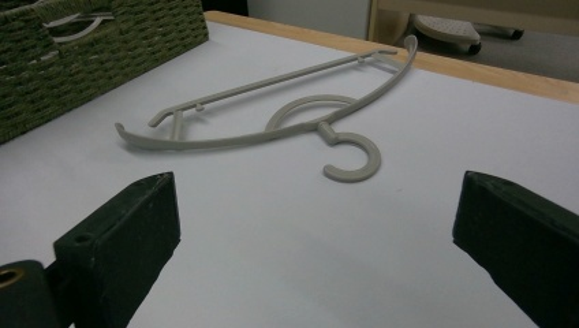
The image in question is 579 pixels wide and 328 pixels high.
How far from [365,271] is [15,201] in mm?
330

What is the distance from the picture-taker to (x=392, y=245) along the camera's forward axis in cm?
22.6

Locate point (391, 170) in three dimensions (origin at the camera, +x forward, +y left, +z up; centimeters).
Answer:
(28.0, -9.6, -0.6)

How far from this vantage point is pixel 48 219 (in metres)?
0.27

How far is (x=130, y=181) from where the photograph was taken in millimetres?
295

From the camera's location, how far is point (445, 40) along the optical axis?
162.9cm

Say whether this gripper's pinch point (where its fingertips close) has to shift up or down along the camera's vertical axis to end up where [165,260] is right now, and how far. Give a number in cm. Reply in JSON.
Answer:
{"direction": "down", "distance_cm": 2.2}

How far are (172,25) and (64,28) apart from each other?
147 mm

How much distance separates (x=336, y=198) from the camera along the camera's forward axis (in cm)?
26.2

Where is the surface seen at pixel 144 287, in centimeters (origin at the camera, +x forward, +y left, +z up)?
(7.7, 3.8, -3.2)

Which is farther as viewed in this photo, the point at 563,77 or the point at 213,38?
the point at 563,77

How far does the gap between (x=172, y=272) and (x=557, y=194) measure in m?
0.32

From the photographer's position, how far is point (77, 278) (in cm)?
6.0

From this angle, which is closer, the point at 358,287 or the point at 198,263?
the point at 358,287

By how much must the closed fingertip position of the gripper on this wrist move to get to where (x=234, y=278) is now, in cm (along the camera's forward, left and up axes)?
(10.5, 4.9, -7.7)

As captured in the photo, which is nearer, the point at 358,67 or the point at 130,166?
the point at 130,166

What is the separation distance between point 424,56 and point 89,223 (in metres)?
0.49

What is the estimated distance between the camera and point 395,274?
0.21 m

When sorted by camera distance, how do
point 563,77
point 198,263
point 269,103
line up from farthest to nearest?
point 563,77
point 269,103
point 198,263

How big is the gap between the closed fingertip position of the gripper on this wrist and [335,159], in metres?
0.19

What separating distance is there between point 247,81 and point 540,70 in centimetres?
167.6

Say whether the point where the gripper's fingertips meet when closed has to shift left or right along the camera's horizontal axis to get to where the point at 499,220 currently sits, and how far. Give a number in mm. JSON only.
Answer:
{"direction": "right", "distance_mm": 44}

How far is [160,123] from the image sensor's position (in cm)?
36.1

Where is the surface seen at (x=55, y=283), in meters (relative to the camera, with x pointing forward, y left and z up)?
(0.060, 0.047, -0.024)

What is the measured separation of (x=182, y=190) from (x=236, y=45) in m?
0.32

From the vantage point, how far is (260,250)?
0.759 feet

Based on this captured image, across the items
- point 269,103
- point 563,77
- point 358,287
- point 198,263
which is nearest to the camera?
point 358,287
